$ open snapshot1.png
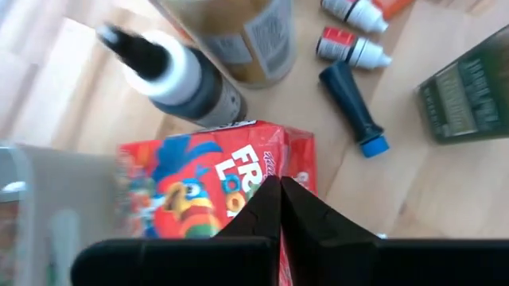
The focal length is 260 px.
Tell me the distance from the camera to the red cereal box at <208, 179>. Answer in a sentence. Along the camera's viewing axis, the red cereal box at <208, 179> is 5.2 inches out.
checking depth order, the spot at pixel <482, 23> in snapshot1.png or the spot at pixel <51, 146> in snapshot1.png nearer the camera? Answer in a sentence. Between the spot at pixel <482, 23> in snapshot1.png and the spot at pixel <51, 146> in snapshot1.png, the lens is nearest to the spot at pixel <482, 23> in snapshot1.png.
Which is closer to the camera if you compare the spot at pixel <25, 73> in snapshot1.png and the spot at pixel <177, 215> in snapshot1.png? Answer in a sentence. From the camera's viewpoint, the closer of the spot at pixel <25, 73> in snapshot1.png and the spot at pixel <177, 215> in snapshot1.png is the spot at pixel <177, 215> in snapshot1.png.
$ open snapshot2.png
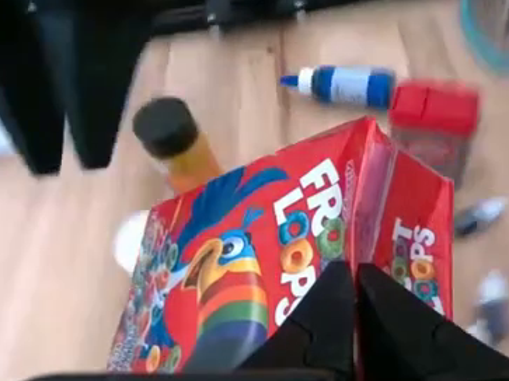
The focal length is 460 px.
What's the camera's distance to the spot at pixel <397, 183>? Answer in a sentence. Along the camera's viewing axis, the spot at pixel <397, 183> is 5.0 inches out.
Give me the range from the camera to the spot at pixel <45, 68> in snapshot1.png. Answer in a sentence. The spot at pixel <45, 68> in snapshot1.png appears at a camera distance of 9.2 inches.
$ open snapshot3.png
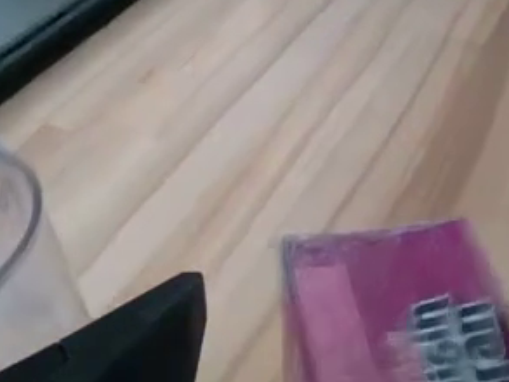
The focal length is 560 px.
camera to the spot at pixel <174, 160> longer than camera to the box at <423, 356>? Yes.
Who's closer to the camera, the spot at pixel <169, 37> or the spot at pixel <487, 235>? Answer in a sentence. Between the spot at pixel <169, 37> and the spot at pixel <487, 235>, the lens is nearest to the spot at pixel <487, 235>.
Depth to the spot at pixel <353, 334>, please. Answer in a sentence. The distance from the camera to the spot at pixel <353, 334> is 4.4 inches.
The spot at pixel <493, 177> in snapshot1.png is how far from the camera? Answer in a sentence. The spot at pixel <493, 177> in snapshot1.png is at a depth of 6.4 inches.
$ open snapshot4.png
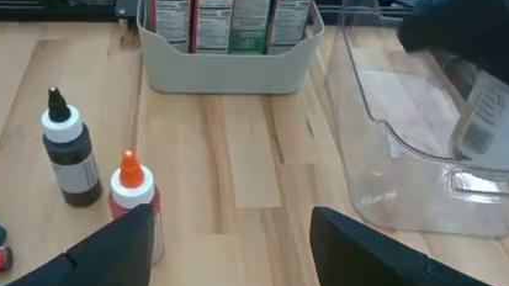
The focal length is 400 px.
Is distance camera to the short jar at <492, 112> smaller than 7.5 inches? No.
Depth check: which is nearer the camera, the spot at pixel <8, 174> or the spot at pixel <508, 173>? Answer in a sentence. Between the spot at pixel <8, 174> and the spot at pixel <508, 173>, the one closer to the camera is the spot at pixel <508, 173>.
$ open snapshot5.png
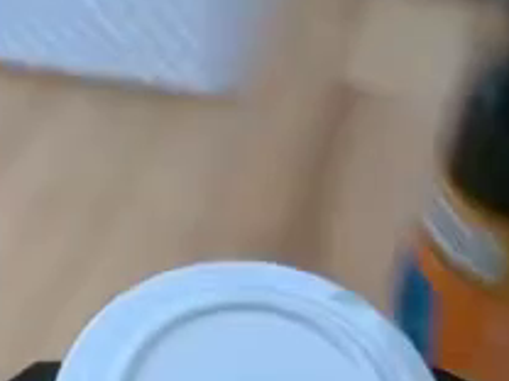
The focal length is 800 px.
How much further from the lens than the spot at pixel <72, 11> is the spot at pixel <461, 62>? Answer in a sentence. Relative to the camera, the spot at pixel <461, 62> is deeper than the spot at pixel <72, 11> by 2.4 inches.
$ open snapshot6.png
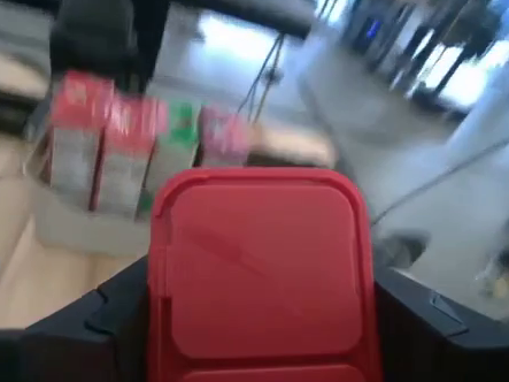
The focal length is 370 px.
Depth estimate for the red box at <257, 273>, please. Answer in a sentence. Measured from the camera, the red box at <257, 273> is 2.9 inches away.
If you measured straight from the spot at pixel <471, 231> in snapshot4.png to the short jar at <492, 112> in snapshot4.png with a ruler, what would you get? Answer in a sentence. The actual distance between the spot at pixel <471, 231> in snapshot4.png and the short jar at <492, 112> in snapshot4.png is close to 4.3 inches.
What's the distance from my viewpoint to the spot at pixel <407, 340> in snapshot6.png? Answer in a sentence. Along the camera's viewing axis, the spot at pixel <407, 340> in snapshot6.png is 2.8 inches out.
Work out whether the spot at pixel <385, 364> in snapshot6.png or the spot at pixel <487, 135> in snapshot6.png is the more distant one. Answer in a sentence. Ranking the spot at pixel <385, 364> in snapshot6.png and the spot at pixel <487, 135> in snapshot6.png by depth, the farther comes out as the spot at pixel <487, 135> in snapshot6.png.
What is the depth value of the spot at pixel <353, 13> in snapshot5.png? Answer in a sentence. From where the picture was taken, the spot at pixel <353, 13> in snapshot5.png is about 16.5 inches away.
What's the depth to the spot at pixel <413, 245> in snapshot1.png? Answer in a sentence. Seen from the camera, the spot at pixel <413, 245> in snapshot1.png lies at a depth of 1.4 inches.
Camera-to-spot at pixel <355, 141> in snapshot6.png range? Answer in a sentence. In camera coordinates, the spot at pixel <355, 141> in snapshot6.png has a depth of 112.9 inches.
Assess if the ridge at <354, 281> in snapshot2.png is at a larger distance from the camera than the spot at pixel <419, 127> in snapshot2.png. No.
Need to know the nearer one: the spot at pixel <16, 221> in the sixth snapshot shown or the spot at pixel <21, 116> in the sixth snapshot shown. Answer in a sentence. When the spot at pixel <16, 221> in the sixth snapshot shown and the spot at pixel <21, 116> in the sixth snapshot shown are compared by distance to the camera, the closer is the spot at pixel <16, 221> in the sixth snapshot shown.
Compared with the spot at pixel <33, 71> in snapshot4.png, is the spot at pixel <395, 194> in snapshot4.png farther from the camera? No.
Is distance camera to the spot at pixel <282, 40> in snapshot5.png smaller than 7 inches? No.
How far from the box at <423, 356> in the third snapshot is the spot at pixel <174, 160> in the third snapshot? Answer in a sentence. The segment joining the spot at pixel <174, 160> in the third snapshot and the box at <423, 356> in the third snapshot has a length of 9.1 inches.
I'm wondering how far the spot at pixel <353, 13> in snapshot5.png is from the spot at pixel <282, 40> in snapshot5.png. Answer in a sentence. Taking depth into account, the spot at pixel <282, 40> in snapshot5.png and the spot at pixel <353, 13> in snapshot5.png are 1.8 inches apart.
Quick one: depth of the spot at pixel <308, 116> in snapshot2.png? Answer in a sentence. From where the picture was taken, the spot at pixel <308, 116> in snapshot2.png is about 18.4 inches away.
